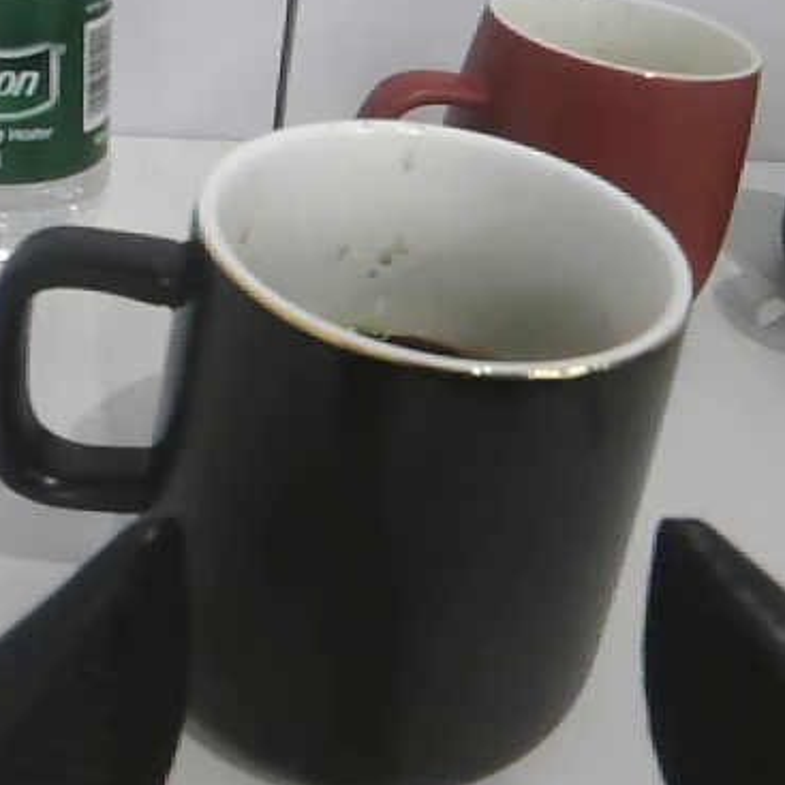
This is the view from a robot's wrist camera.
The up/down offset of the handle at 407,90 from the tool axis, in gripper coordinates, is 3 centimeters up.
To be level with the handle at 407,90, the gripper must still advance 18 centimeters.
